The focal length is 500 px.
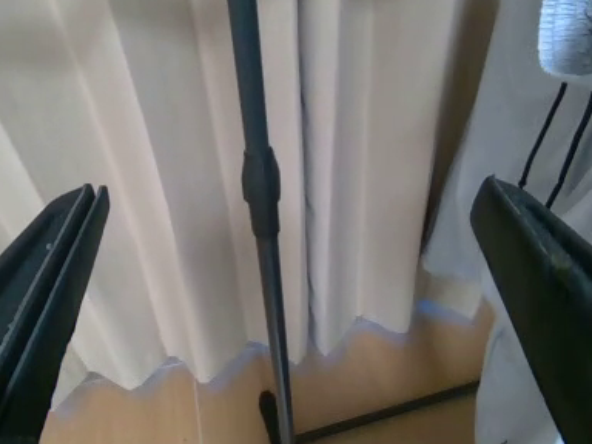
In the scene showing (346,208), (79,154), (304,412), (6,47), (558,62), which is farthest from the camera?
(304,412)

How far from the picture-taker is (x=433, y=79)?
69.9 cm

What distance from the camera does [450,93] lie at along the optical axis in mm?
740

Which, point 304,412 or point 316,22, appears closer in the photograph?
point 316,22

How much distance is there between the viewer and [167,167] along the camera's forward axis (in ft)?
2.257

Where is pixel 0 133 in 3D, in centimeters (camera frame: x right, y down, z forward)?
(-35.5, -10.7, 56.8)

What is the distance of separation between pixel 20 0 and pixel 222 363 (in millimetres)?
839

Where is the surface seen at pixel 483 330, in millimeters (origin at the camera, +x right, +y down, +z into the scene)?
(441, 259, 1229)

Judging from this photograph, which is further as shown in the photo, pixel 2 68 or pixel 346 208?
pixel 346 208

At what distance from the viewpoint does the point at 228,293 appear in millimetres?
988

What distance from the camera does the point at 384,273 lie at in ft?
3.425

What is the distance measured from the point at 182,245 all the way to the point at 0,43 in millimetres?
400

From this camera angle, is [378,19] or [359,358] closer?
[378,19]

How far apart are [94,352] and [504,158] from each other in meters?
0.861

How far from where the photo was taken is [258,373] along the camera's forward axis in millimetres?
1158

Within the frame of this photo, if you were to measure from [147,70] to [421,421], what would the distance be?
899mm

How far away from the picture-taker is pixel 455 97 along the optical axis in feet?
2.453

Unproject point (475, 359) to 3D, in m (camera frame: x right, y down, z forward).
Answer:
(0.406, 0.315, 1.177)

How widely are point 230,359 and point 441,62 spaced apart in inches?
30.55

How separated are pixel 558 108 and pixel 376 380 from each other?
0.837 meters

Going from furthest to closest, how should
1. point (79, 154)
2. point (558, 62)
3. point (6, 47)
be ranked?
point (79, 154) > point (6, 47) > point (558, 62)

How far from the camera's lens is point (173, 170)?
2.285 ft

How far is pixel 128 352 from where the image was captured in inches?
40.06
